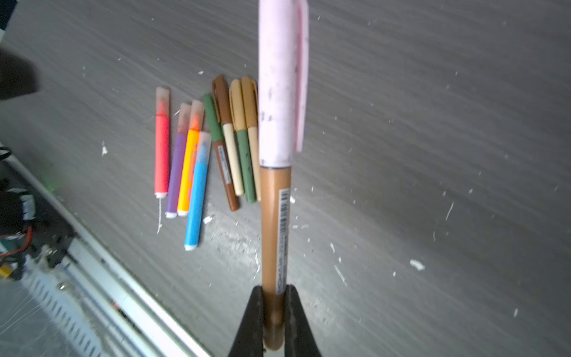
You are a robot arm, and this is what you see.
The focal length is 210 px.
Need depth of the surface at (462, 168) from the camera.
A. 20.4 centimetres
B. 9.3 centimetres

A

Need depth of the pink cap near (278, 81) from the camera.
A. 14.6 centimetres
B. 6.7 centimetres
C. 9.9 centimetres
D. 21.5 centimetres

B

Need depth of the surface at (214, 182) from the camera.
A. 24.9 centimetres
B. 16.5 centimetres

A

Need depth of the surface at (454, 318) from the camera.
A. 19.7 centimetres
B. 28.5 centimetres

A

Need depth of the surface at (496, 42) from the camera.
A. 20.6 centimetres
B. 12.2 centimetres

A

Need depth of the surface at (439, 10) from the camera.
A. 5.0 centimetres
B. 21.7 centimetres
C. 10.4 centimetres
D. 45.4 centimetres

B

